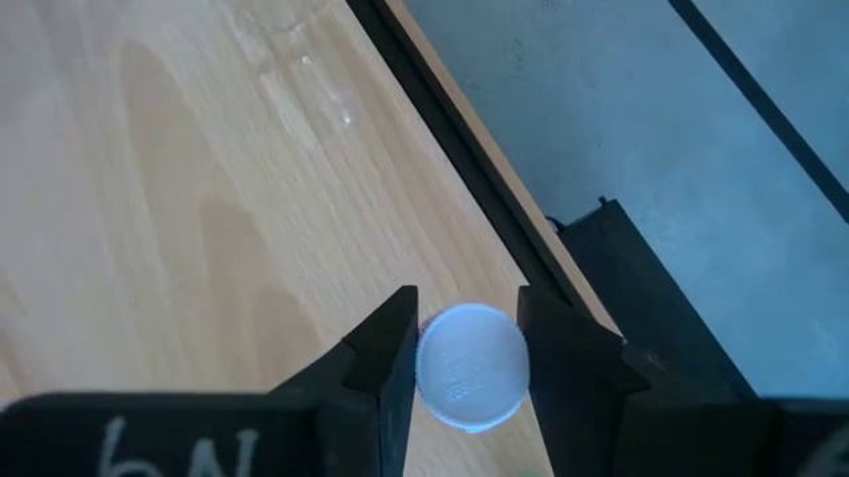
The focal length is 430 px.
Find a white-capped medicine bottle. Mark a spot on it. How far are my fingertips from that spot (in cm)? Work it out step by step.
Where the fingertips would meet: at (463, 309), depth ≈ 10.9 cm
White-capped medicine bottle: at (472, 367), depth ≈ 8.9 cm
Forward = object depth - fingertip depth = 8.9 - 10.9 = -2.0 cm
Right of the fingertips ≈ 0.0 cm
Down from the fingertips ≈ 0.9 cm
Distance = √(forward² + right² + down²) = √((-2.0)² + 0.0² + 0.9²) = 2.2 cm
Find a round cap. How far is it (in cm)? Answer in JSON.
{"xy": [427, 365], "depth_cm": 8.8}
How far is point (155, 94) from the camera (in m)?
0.195
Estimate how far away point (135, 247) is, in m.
0.179
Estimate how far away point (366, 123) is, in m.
0.201
